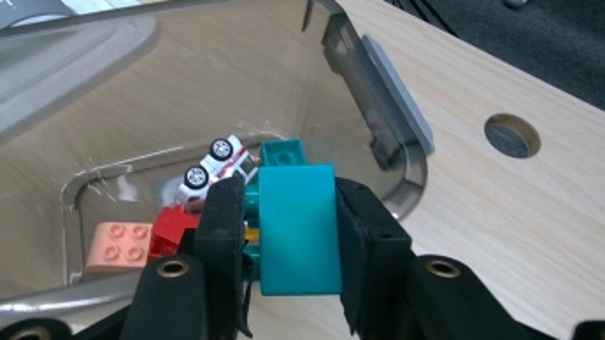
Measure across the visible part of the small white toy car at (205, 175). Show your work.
Actual span: about 5.9 cm
Endpoints: (176, 193), (247, 151)
Apparent span = sqrt((247 - 176)^2 + (193 - 151)^2) = 82 px
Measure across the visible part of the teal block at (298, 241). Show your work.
Actual span: about 3.1 cm
Endpoints: (296, 167), (301, 293)
Apparent span = sqrt((301 - 296)^2 + (293 - 167)^2) = 126 px
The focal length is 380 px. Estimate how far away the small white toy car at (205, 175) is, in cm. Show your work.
Depth = focal length * actual span / apparent span = 380 * 5.9 / 82 = 27.3 cm
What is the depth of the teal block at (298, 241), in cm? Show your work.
Depth = focal length * actual span / apparent span = 380 * 3.1 / 126 = 9.3 cm
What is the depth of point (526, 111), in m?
0.360
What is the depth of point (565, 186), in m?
0.321
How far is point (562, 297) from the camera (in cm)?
27.7
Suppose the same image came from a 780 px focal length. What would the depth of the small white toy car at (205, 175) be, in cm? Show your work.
Depth = focal length * actual span / apparent span = 780 * 5.9 / 82 = 56.1 cm
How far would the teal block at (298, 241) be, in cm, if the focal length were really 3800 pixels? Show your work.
Depth = focal length * actual span / apparent span = 3800 * 3.1 / 126 = 93.5 cm
